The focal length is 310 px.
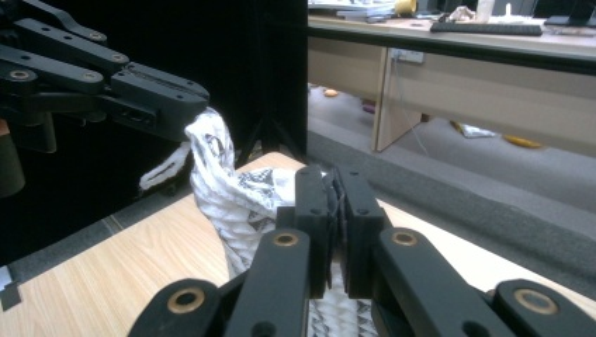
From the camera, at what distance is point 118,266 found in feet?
1.599

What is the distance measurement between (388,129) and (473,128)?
1.993ft

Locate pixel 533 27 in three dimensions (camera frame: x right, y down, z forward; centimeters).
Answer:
(99.6, -59.6, 128.1)

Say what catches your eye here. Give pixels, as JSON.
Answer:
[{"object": "cloth", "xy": [232, 191]}]

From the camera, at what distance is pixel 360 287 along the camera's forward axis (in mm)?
78

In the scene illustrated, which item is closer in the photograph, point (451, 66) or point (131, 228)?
point (131, 228)

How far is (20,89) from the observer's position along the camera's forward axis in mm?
112

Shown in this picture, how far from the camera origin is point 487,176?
1650mm

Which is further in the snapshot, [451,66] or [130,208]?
[130,208]

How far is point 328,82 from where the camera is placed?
2.003m

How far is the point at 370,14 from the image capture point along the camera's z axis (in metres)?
1.677

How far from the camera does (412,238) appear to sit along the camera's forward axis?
0.231 feet

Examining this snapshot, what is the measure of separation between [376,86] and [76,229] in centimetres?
166.0

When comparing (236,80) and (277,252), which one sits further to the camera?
(236,80)

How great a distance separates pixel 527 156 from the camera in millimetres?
1796

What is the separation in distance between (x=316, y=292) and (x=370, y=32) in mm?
1193

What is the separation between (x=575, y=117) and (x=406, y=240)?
156.3cm

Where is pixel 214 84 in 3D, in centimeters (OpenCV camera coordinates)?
(-38.4, -38.6, 141.0)
